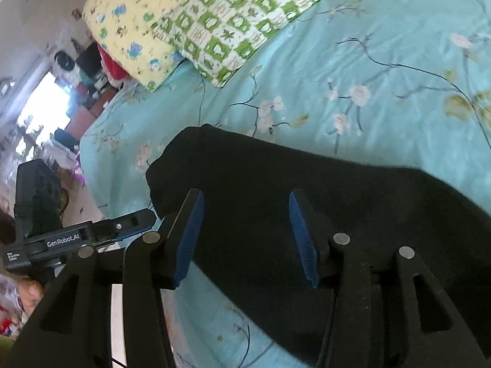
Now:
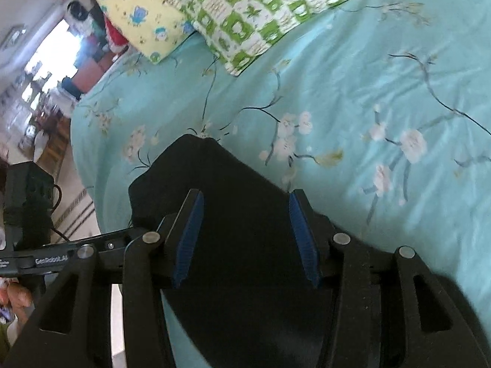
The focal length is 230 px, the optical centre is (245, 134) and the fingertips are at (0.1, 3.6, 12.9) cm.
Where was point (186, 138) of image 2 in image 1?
[188, 129]
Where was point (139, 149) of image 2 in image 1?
[147, 158]
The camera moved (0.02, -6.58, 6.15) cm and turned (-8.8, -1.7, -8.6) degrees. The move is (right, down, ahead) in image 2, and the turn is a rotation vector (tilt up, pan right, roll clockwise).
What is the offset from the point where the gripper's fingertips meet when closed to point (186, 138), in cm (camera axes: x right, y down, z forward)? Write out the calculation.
In image 1: (188, 129)
Lens distortion: small
Without the rotation = (188, 129) rotated by (8.8, 1.7, 8.6) degrees = (198, 85)
Disparity in y = 85 − 138 = -53 px
Pixels from centre = 85 − 134 = -49 px
Depth = (focal length × move down − pixels from centre × move ahead) ÷ disparity = (230 × (-6.58) − (-49) × 6.15) ÷ (-53) = (-1513.4 − (-301.35)) ÷ (-53) = -1212.05 ÷ (-53) = 22.9 cm
Right of the camera ≈ -6.0 cm
Down from the camera ≈ 0.3 cm
From the fingertips = (right, down, depth) − fingertips = (-6.0, 0.3, 22.9) − (0.1, 3.6, 12.9) = (-6.1, -3.3, 10.0) cm
Between the fingers? no
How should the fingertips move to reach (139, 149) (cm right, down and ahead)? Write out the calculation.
In image 1: (147, 158)
Lens distortion: small
Without the rotation = (147, 158) rotated by (8.8, 1.7, 8.6) degrees = (155, 108)
Disparity in y = 108 − 149 = -41 px
Pixels from centre = 108 − 134 = -26 px
Depth = (focal length × move down − pixels from centre × move ahead) ÷ disparity = (230 × (-6.58) − (-26) × 6.15) ÷ (-41) = (-1513.4 − (-159.9)) ÷ (-41) = -1353.5 ÷ (-41) = 33.0 cm
Right of the camera ≈ -16.6 cm
Down from the camera ≈ 2.2 cm
From the fingertips = (right, down, depth) − fingertips = (-16.6, 2.2, 33.0) − (0.1, 3.6, 12.9) = (-16.7, -1.4, 20.1) cm
Between the fingers? no
